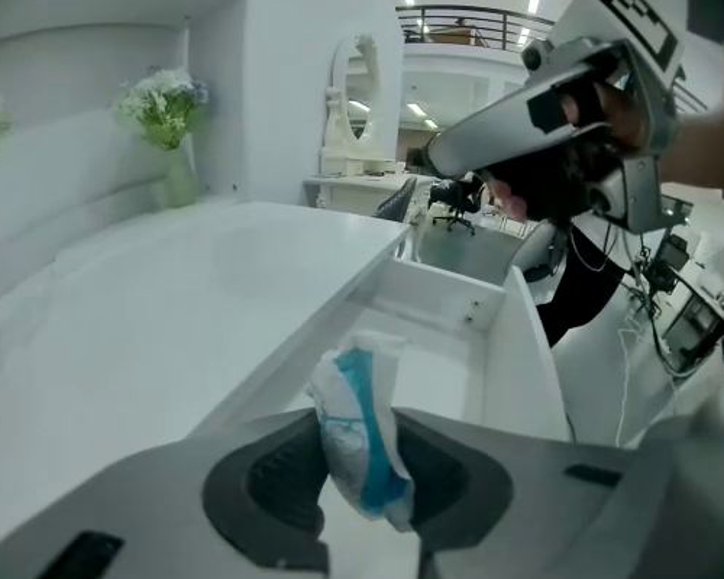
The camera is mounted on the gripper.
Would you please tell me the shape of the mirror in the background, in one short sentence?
The mirror is oval.
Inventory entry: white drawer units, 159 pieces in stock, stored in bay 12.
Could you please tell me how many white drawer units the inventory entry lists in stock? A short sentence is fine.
The entry lists 159 pieces in stock.
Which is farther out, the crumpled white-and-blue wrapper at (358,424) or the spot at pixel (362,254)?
It would be the spot at pixel (362,254).
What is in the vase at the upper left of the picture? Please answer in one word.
Flowers
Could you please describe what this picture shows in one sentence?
A gripper holds a crumpled white-and-blue item above an open white drawer, with a white tabletop, a vase of flowers and a bright indoor space with office chairs around it.
